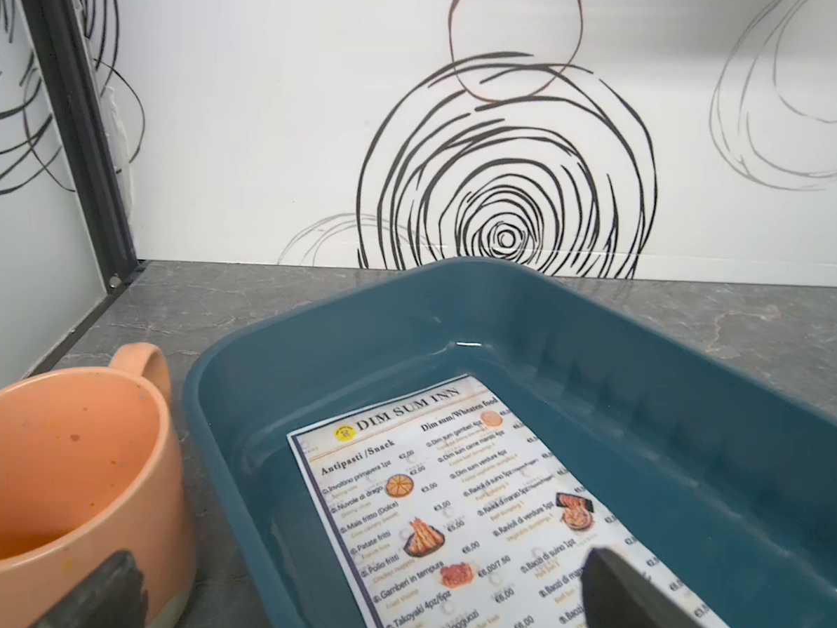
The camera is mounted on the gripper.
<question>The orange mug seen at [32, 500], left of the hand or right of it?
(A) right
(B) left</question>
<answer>B</answer>
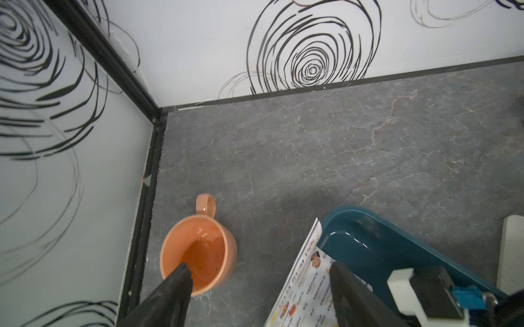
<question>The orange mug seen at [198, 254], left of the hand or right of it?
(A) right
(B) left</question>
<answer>B</answer>
